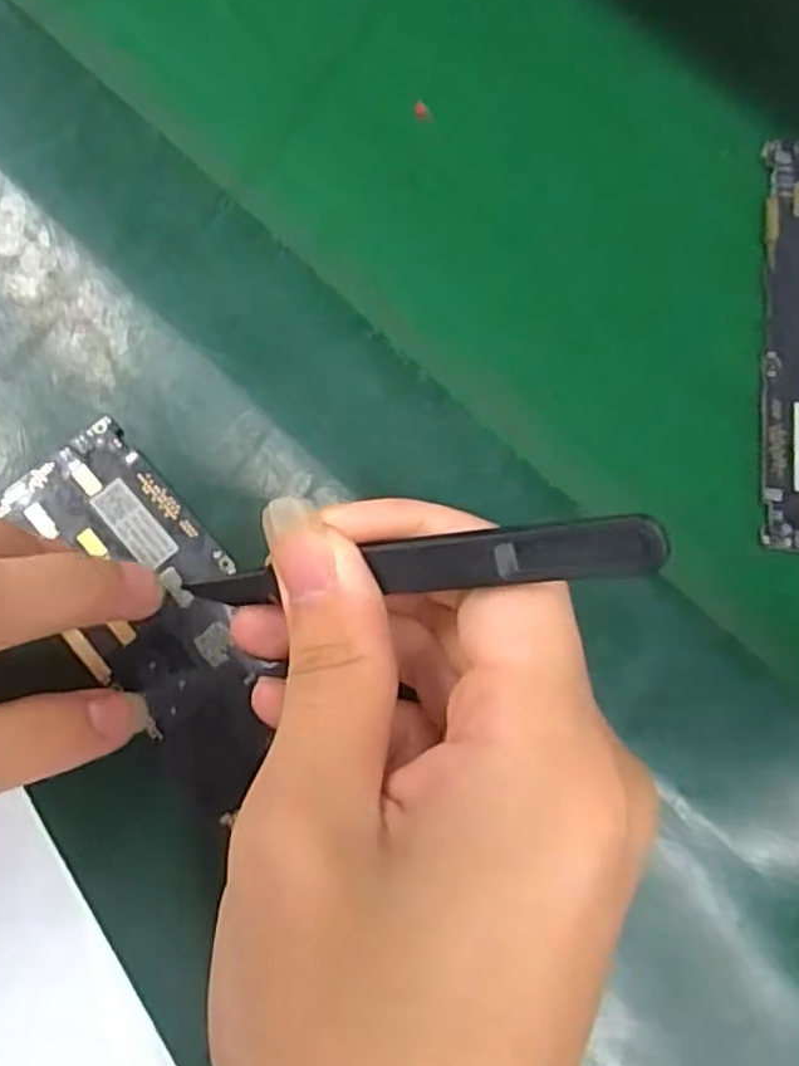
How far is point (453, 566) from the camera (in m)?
0.16
